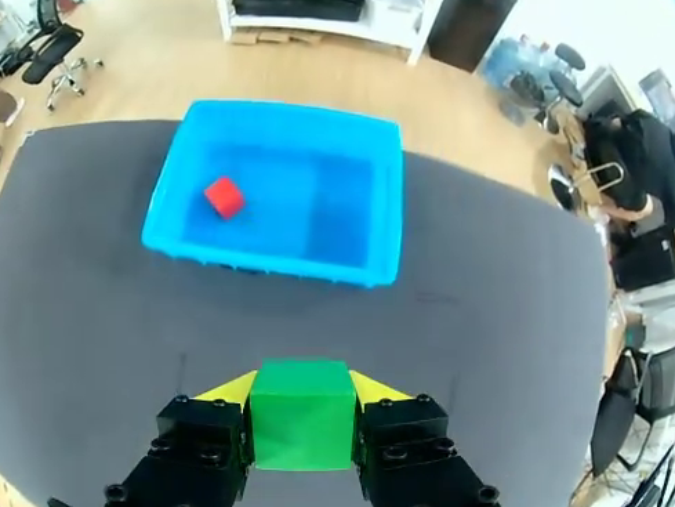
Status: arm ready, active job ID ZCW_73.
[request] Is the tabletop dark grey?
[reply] Yes, the tabletop is dark grey.
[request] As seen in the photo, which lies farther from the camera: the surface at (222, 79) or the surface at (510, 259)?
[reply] The surface at (222, 79).
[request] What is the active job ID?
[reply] The active job ID is ZCW_73.
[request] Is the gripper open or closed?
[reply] The gripper is closed on a green cube.
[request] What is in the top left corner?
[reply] It is a black office chair on wheels.
